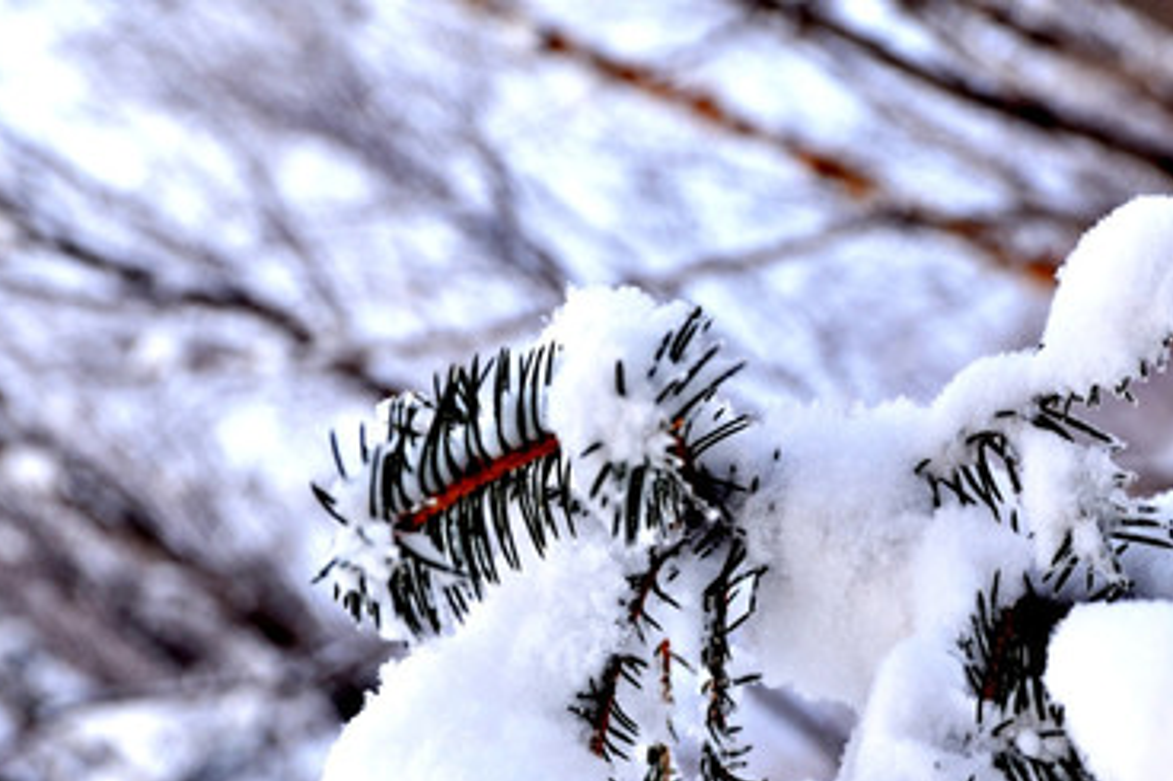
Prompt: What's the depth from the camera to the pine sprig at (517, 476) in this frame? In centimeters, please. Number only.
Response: 31.9

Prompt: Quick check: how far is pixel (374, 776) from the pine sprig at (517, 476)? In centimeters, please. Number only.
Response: 6.4

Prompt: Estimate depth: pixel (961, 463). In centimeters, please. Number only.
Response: 31.5

